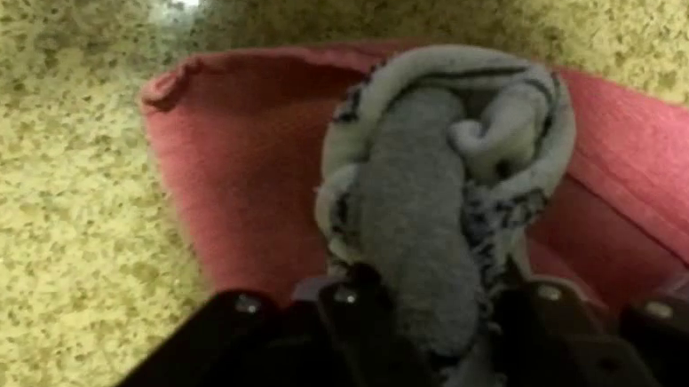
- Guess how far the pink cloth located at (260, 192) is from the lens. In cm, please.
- 23.3 centimetres
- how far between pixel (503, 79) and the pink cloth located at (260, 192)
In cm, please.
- 10.6 centimetres
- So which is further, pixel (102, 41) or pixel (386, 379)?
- Pixel (102, 41)
